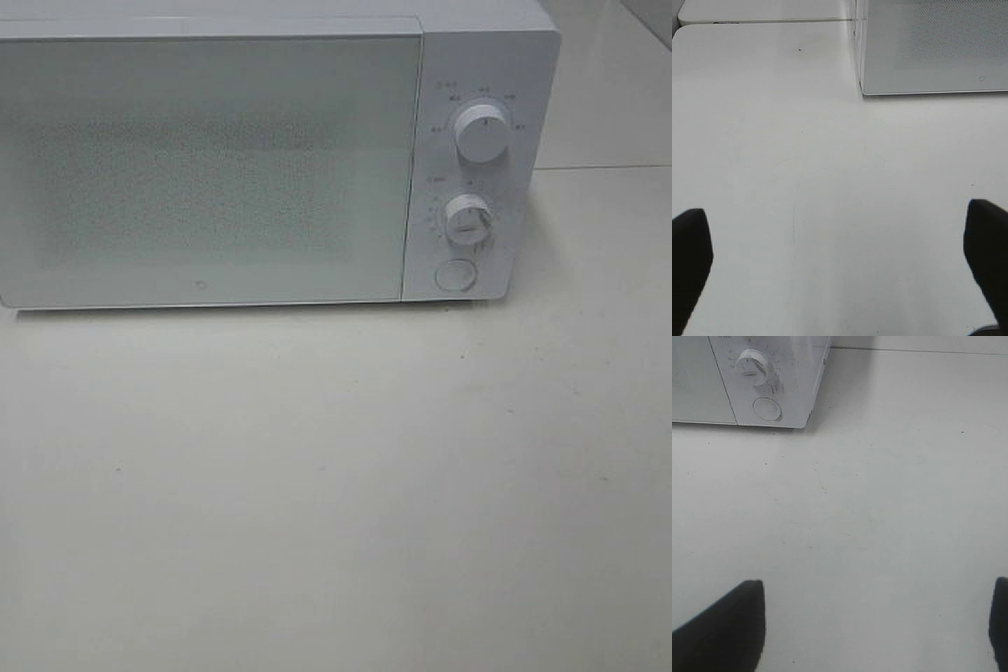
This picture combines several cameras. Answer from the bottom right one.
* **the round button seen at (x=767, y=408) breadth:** 3.5cm.
